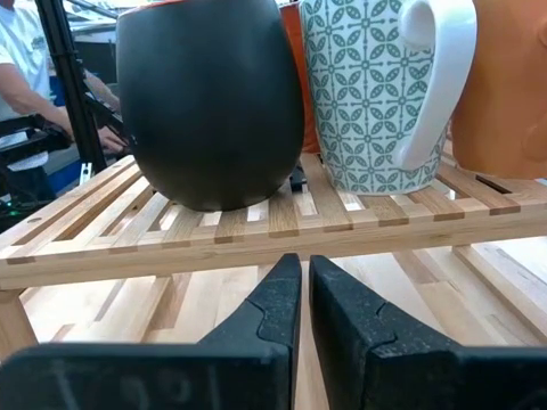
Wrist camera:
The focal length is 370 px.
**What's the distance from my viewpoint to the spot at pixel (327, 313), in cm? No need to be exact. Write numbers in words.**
eight centimetres

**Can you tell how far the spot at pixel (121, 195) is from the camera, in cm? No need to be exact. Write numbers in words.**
twenty-nine centimetres

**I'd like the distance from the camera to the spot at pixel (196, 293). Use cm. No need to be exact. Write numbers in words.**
forty-five centimetres

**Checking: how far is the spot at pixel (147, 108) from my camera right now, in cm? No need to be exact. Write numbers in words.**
eighteen centimetres

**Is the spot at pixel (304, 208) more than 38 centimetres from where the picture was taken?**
no

